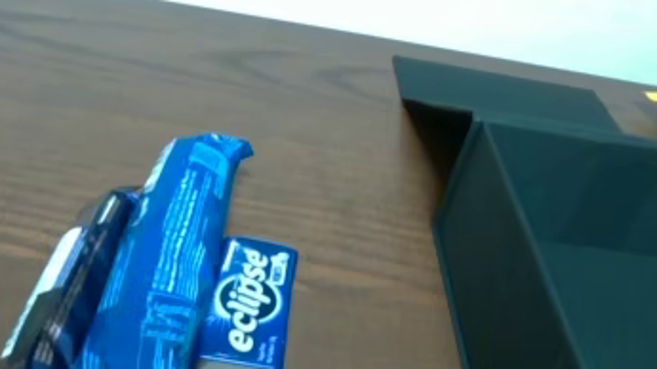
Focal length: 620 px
**Question:** Q: distance between pixel (313, 293) and pixel (595, 356)? Measure in inches.
**Answer:** About 6.1 inches apart.

**Question:** Q: distance between pixel (557, 162) and pixel (69, 42)? Measure in inches.
**Answer:** About 14.7 inches apart.

**Question:** Q: distance between pixel (475, 244) and pixel (294, 12)? Measure in inches.
**Answer:** About 14.3 inches apart.

**Question:** Depth ordering question: pixel (557, 162) in front of pixel (294, 12) relative to the camera? (Y/N)
**Answer:** Y

**Question:** Could you estimate how far pixel (313, 293) is from the camera? Measure in inches.
**Answer:** Roughly 12.9 inches from the viewpoint.

**Question:** what depth is pixel (452, 349) at
Measure in inches.
**Answer:** The depth is 12.4 inches.

**Question:** When you look at this photo, can you tell me which of the two, pixel (69, 42) or pixel (475, 244), is positioned farther away from the camera that took it?
**Answer:** Pixel (69, 42), by depth.

